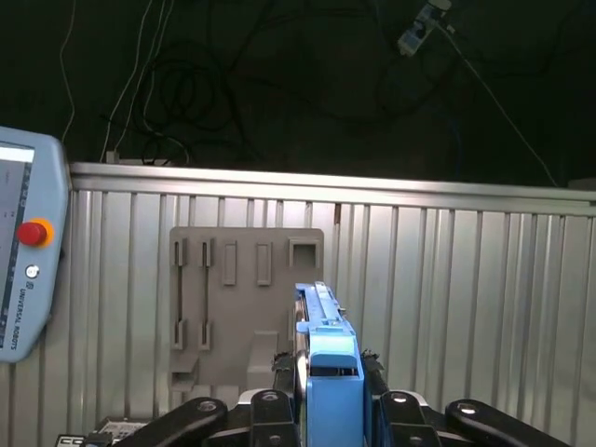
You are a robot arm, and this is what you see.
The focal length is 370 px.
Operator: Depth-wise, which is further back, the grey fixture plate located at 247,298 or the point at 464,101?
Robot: the point at 464,101
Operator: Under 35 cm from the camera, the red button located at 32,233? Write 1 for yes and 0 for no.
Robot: 0
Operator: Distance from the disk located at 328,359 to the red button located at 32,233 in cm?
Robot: 45.5 cm
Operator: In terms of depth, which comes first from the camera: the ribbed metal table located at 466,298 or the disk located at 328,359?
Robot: the disk
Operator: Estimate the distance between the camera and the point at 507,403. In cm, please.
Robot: 52.0 cm
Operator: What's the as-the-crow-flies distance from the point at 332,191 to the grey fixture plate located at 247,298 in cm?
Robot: 18.6 cm
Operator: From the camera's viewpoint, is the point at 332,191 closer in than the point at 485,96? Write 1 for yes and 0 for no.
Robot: 1
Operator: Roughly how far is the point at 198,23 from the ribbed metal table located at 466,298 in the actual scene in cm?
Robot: 128.0 cm
